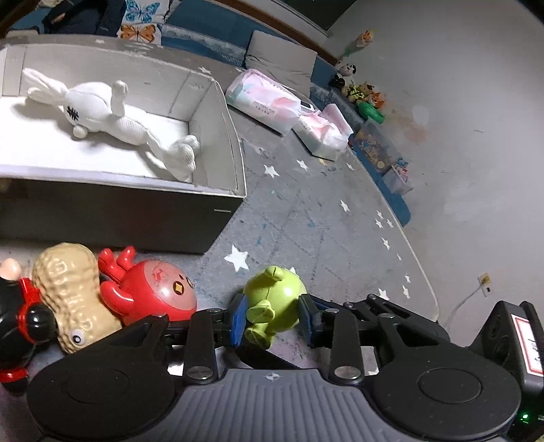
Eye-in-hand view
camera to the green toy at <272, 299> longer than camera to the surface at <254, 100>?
No.
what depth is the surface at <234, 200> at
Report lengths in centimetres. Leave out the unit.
14.6
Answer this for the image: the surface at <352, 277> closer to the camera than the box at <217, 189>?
No.
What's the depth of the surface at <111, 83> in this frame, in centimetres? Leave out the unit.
18.4
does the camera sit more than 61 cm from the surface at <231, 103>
No.
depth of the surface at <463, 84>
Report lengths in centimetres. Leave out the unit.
125.2
